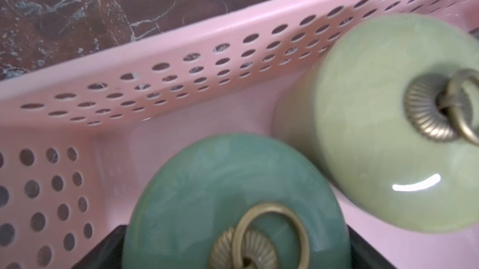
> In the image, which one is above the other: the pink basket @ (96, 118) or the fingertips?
the pink basket @ (96, 118)
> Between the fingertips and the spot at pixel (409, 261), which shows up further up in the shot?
the fingertips
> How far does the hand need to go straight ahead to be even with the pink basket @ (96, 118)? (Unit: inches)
2.2
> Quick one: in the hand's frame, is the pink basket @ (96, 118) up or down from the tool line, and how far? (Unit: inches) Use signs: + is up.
0.9
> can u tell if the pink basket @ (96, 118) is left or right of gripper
left
